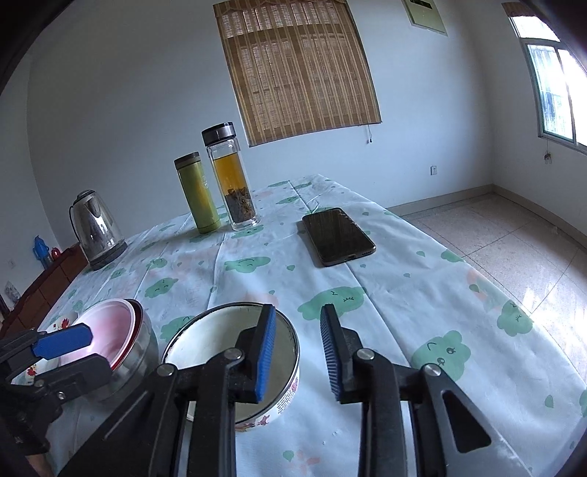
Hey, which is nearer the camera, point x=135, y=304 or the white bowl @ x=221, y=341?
The white bowl @ x=221, y=341
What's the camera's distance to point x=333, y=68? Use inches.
54.4in
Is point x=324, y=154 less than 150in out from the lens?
Yes
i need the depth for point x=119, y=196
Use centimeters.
152.1cm
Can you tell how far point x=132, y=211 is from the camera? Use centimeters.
161.5cm
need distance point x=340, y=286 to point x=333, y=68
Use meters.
1.952m
